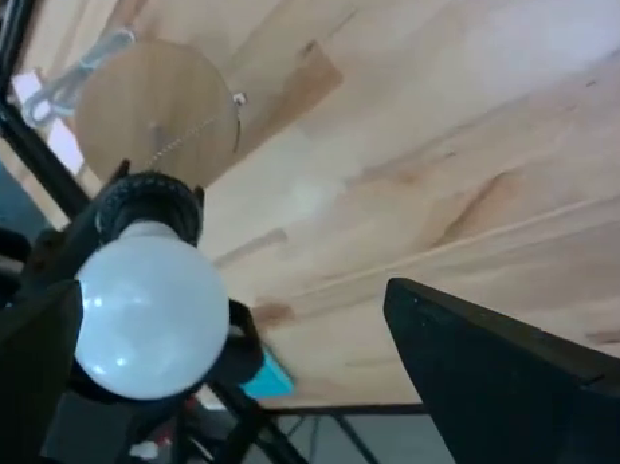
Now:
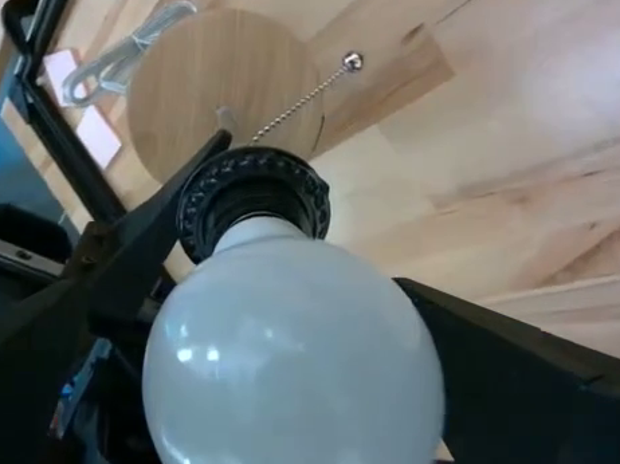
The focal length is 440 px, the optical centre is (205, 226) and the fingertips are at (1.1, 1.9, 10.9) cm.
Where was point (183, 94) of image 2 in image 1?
[121, 114]
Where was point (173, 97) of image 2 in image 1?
[113, 118]
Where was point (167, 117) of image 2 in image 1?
[109, 133]
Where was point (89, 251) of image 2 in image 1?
[41, 253]
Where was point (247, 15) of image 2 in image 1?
[168, 46]
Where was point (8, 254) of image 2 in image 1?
out of view
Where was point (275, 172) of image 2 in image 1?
[158, 189]
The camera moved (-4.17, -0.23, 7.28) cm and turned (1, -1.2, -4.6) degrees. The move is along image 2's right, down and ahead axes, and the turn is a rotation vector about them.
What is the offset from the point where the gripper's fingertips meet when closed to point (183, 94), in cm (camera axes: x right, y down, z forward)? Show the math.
Match in image 1: (121, 114)
Lens distortion: small
Corrected for the turn = (121, 114) rotated by (-1, 1.2, 4.6) degrees = (140, 117)
Shift in x = 140 - 183 = -43 px
Pixels from centre = 140 - 205 = -65 px
Depth = (focal length * move right - pixels from centre * move ahead) / shift = (440 * (-4.17) - (-65) * 7.28) / (-43) = (-1834.8 - (-473.2)) / (-43) = -1361.6 / (-43) = 31.7 cm
Right of the camera = (x - centre x) * depth / focal length = (183 - 205) * 31.7 / 440 = -1.6 cm
Down from the camera = (y - centre y) * depth / focal length = (94 - 226) * 31.7 / 440 = -9.5 cm
Offset = (right, down, depth) - fingertips = (-1.6, -9.5, 31.7) - (1.1, 1.9, 10.9) = (-2.7, -11.4, 20.8) cm
Is that point where the fingertips would close? no
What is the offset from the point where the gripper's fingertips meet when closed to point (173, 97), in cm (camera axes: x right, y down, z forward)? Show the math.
Match in image 1: (113, 118)
Lens distortion: small
Corrected for the turn = (113, 118) rotated by (-1, 1.2, 4.6) degrees = (131, 120)
Shift in x = 131 - 173 = -42 px
Pixels from centre = 131 - 205 = -74 px
Depth = (focal length * move right - pixels from centre * move ahead) / shift = (440 * (-4.17) - (-74) * 7.28) / (-42) = (-1834.8 - (-538.72)) / (-42) = -1296.08 / (-42) = 30.9 cm
Right of the camera = (x - centre x) * depth / focal length = (173 - 205) * 30.9 / 440 = -2.2 cm
Down from the camera = (y - centre y) * depth / focal length = (97 - 226) * 30.9 / 440 = -9.1 cm
Offset = (right, down, depth) - fingertips = (-2.2, -9.1, 30.9) - (1.1, 1.9, 10.9) = (-3.3, -11.0, 20.0) cm
Is that point where the fingertips would close? no
